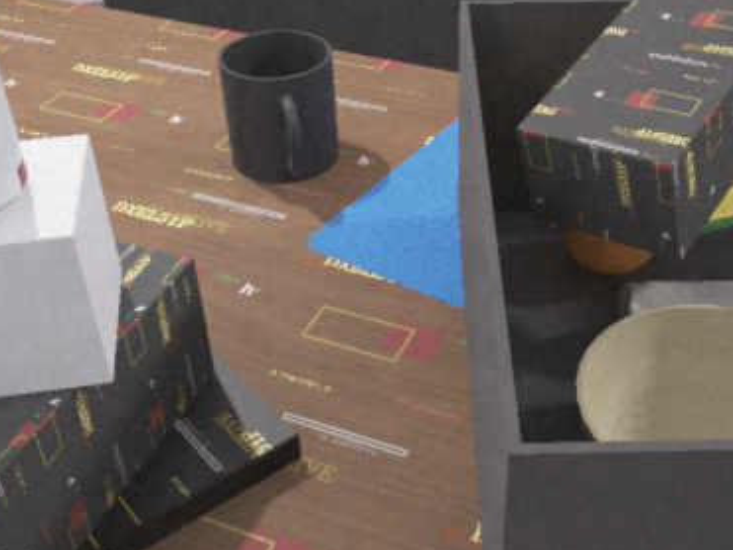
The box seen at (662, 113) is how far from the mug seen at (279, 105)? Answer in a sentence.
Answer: The distance of the mug seen at (279, 105) from the box seen at (662, 113) is about 34.7 centimeters.
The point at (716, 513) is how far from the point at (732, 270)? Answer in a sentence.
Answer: The distance of the point at (732, 270) from the point at (716, 513) is about 36.3 centimeters.
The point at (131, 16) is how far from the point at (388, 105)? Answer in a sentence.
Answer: The distance of the point at (388, 105) from the point at (131, 16) is about 34.3 centimeters.
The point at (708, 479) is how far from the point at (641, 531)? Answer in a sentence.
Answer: The distance of the point at (641, 531) from the point at (708, 479) is about 3.5 centimeters.
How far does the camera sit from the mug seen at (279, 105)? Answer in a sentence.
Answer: The distance between the lens and the mug seen at (279, 105) is 77.2 centimeters.
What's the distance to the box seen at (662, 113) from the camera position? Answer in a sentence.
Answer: The z-distance from the camera to the box seen at (662, 113) is 50.4 centimeters.
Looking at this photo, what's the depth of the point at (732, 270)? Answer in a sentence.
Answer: The z-distance from the camera to the point at (732, 270) is 69.4 centimeters.
